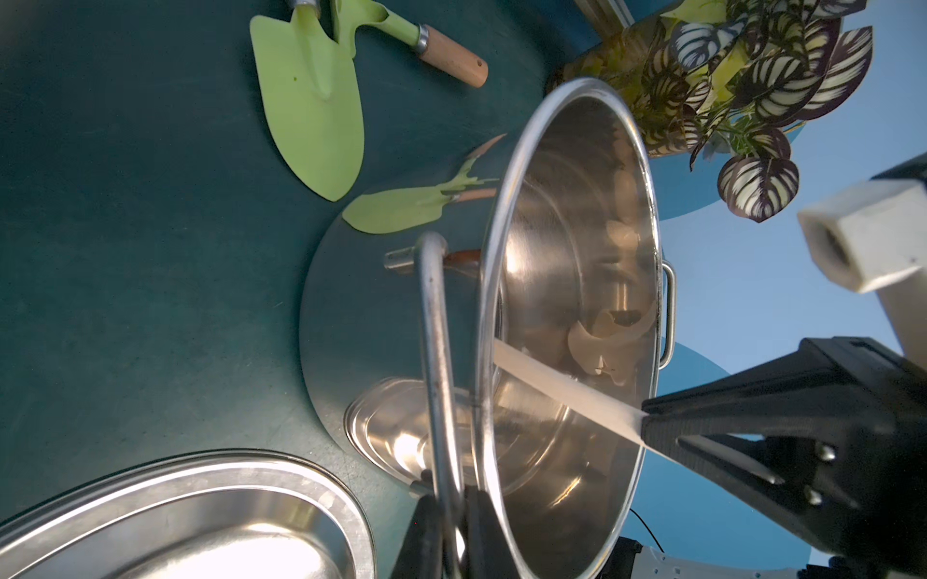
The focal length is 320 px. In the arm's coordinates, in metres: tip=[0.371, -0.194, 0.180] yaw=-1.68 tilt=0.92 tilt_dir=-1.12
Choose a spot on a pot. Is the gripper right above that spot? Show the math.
Pot: at (555, 266)
Spot straight below the gripper: (459, 483)
Offset right in the picture ≈ 0.220 m
Offset up in the picture ≈ 0.073 m
Picture right, in the arm's axes = (cos(yaw), sin(yaw)) = (cos(-1.68), sin(-1.68)) = (-0.109, -0.994)
Picture up, in the arm's axes = (-sin(yaw), cos(yaw)) = (0.994, -0.109)
Move = offset right × picture right + offset up × picture up = 0.220 × (-0.109, -0.994) + 0.073 × (0.994, -0.109) = (0.049, -0.227) m
Target = tip + move = (0.371, -0.194) + (0.049, -0.227) = (0.420, -0.421) m
Length of the move = √(0.049² + (-0.227)²) = 0.232 m
Lined up (within 0.02 m)? 0.232 ≥ 0.02, so no
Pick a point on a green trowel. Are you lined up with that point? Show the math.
Green trowel: at (307, 77)
Spot straight below the gripper: (459, 483)
Offset right in the picture ≈ 0.025 m (measured in the arm's xy plane; from this camera angle, the point appears left of the landing spot)
Offset up in the picture ≈ 0.184 m
Picture right, in the arm's axes = (cos(yaw), sin(yaw)) = (cos(-1.68), sin(-1.68)) = (-0.109, -0.994)
Picture up, in the arm's axes = (-sin(yaw), cos(yaw)) = (0.994, -0.109)
Move = offset right × picture right + offset up × picture up = 0.025 × (-0.109, -0.994) + 0.184 × (0.994, -0.109) = (0.180, -0.045) m
Target = tip + move = (0.371, -0.194) + (0.180, -0.045) = (0.551, -0.239) m
Length of the move = √(0.180² + (-0.045)²) = 0.186 m
Lined up (within 0.02 m)? 0.186 ≥ 0.02, so no
